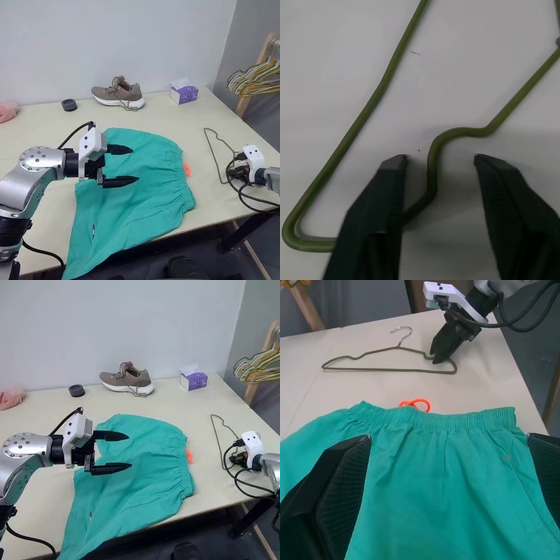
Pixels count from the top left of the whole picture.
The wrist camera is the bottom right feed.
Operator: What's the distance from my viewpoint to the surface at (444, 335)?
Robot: 0.363 m.
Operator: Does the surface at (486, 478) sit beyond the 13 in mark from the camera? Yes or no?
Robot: No.
